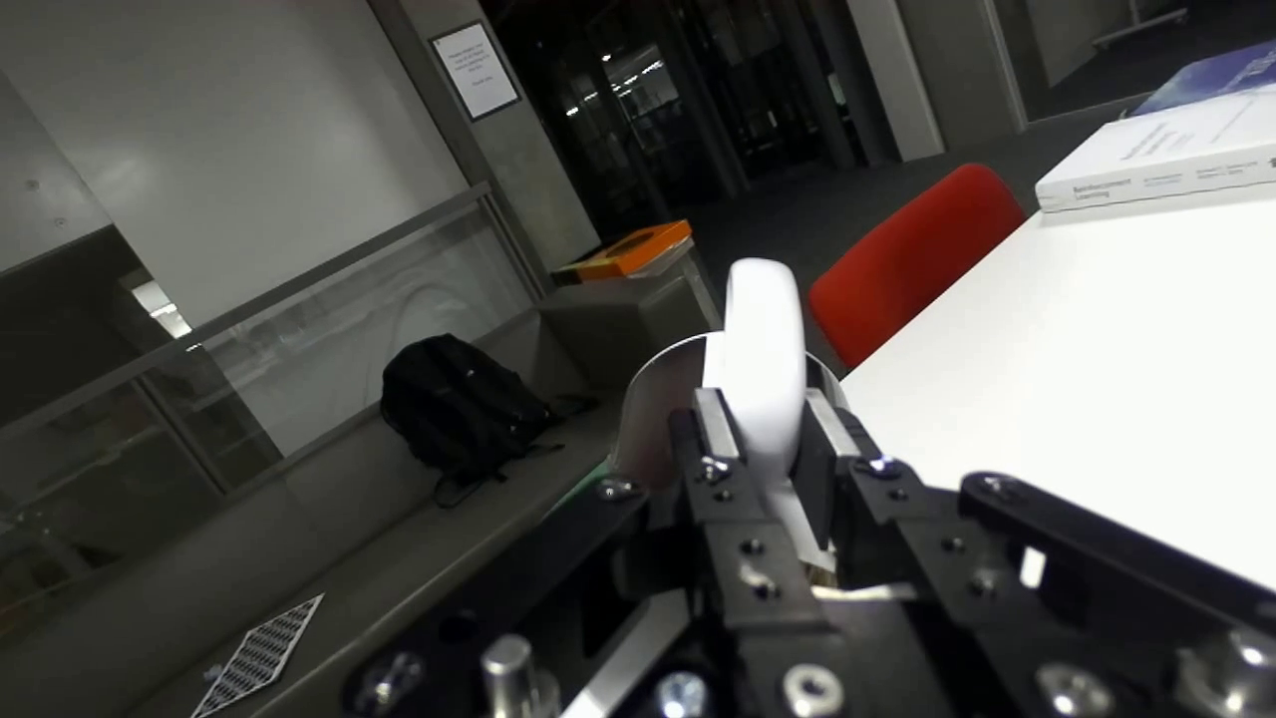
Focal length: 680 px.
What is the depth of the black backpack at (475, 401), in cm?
188.6
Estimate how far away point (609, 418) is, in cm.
178.9
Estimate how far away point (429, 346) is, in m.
1.991
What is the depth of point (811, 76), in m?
4.709
